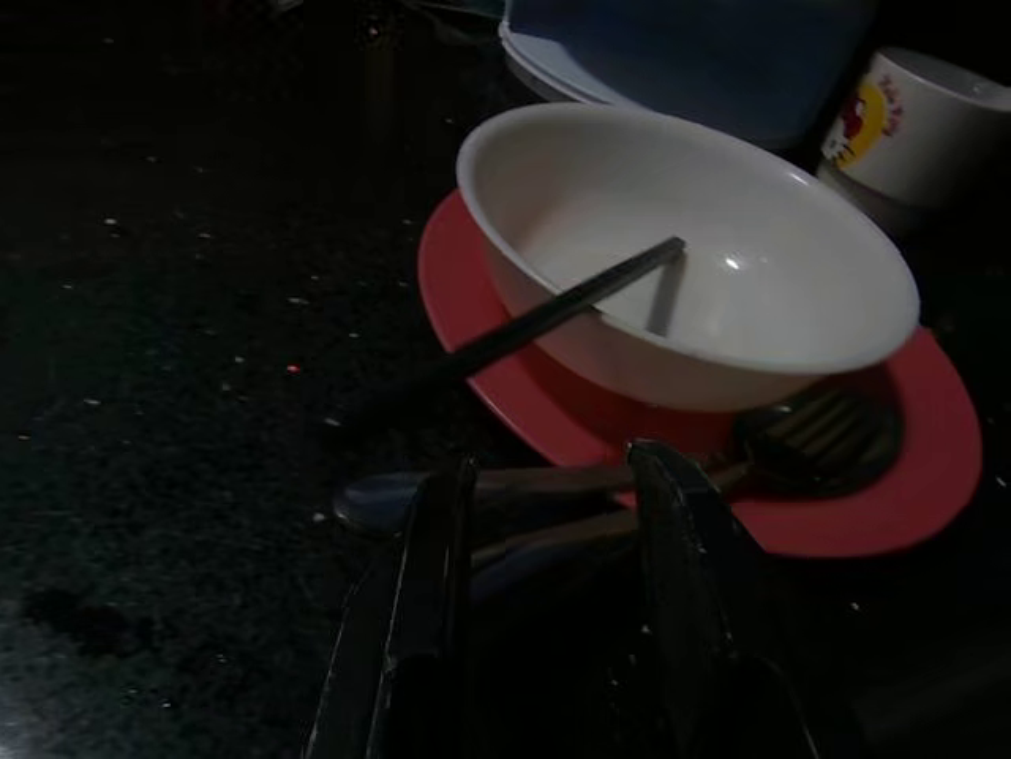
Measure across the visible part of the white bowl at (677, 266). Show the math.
Physical span ≈ 13.1 cm
Edge pixels: (459, 184), (896, 348)
Span in the image = √((896 - 459)² + (348 - 184)²) = 467 px
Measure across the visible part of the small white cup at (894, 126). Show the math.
Physical span ≈ 7.9 cm
Edge pixels: (848, 98), (973, 175)
Span in the image = √((973 - 848)² + (175 - 98)²) = 147 px
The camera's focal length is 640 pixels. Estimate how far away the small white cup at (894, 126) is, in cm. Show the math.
Distance = focal length × physical span / span in the image = 640 × 7.9 / 147 = 34.4 cm
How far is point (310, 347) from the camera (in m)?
0.196
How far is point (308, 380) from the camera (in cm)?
18.6
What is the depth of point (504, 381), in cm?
18.9
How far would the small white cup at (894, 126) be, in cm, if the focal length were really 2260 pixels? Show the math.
Distance = focal length × physical span / span in the image = 2260 × 7.9 / 147 = 121.5 cm
